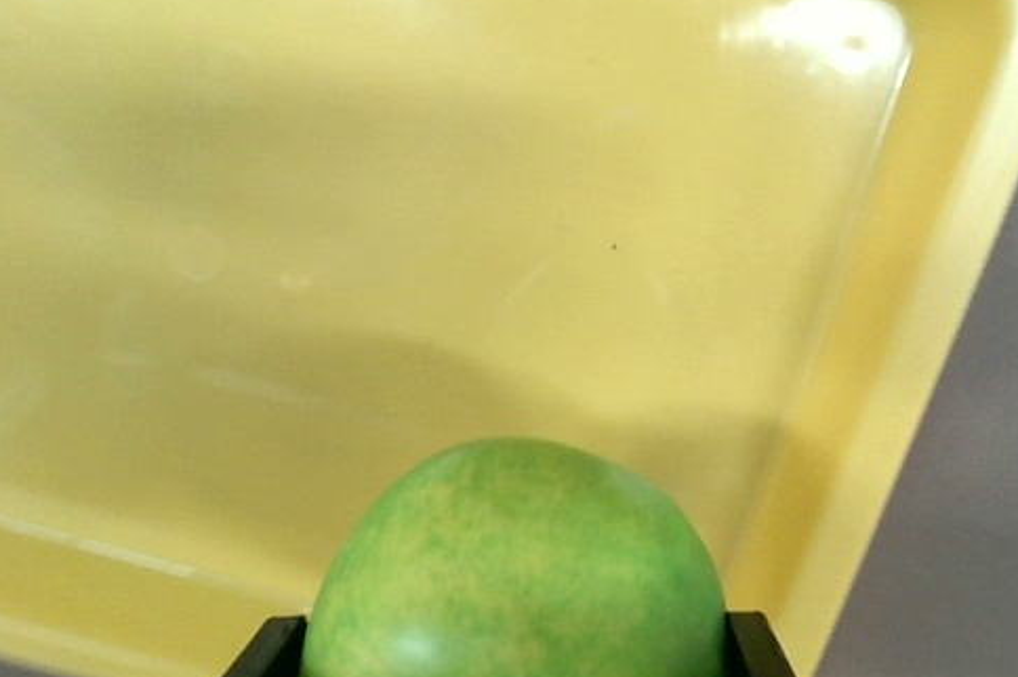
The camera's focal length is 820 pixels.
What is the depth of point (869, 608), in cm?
24.5
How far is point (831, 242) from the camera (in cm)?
20.7
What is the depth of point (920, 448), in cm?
22.8
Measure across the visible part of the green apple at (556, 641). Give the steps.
Actual size ≈ 7.4 cm
Edge pixels: (306, 641), (733, 641)
Size in the image = 733 − 306 = 427 px
